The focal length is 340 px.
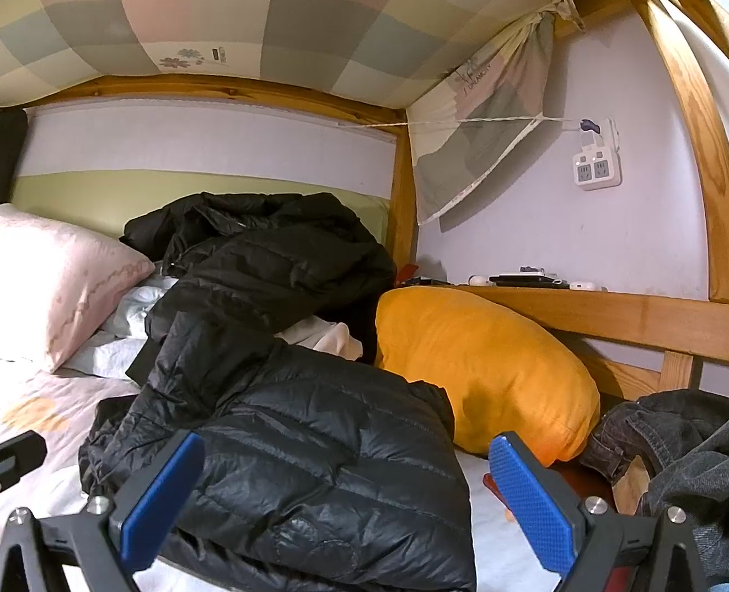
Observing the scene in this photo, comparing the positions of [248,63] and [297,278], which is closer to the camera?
[297,278]

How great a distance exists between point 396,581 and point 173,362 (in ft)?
0.670

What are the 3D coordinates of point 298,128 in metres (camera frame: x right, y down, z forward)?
(-0.224, -0.599, 1.076)

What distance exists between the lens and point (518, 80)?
1.971 feet

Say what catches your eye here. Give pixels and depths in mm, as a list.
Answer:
- folded black puffer jacket (317,458): 181 mm
- orange cushion (482,370): 398 mm

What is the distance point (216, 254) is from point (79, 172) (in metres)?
0.765

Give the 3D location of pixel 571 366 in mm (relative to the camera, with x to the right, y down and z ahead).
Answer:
(260, 80, 360)

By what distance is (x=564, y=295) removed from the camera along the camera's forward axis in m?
0.499

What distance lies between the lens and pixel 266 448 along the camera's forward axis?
0.176 meters

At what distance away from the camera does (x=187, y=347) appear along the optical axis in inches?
8.76

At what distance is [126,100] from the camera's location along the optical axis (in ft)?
2.715

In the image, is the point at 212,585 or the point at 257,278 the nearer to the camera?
the point at 212,585

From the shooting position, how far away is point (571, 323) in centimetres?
48.5

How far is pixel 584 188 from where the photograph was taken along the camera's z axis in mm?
545

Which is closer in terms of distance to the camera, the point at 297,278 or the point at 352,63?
the point at 297,278

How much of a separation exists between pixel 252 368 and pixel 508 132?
0.705m

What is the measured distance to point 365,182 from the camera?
1.172m

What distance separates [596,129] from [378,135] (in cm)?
85.1
